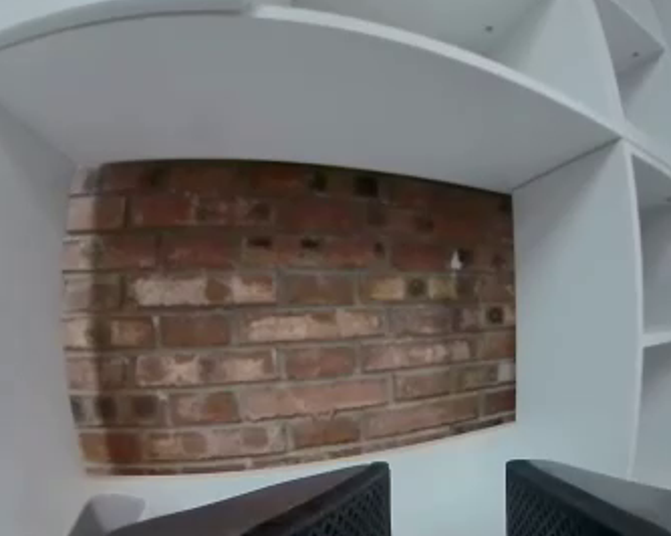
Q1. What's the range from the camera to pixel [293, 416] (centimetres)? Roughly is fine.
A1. 47 cm.

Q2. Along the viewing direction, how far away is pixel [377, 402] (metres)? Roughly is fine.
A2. 0.49 m.

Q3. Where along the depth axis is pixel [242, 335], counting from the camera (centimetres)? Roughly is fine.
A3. 48 cm.

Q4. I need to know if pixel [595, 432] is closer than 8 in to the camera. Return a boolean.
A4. False

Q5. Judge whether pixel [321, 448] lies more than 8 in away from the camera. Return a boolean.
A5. True

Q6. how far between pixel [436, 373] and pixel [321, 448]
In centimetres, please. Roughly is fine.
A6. 24 cm.

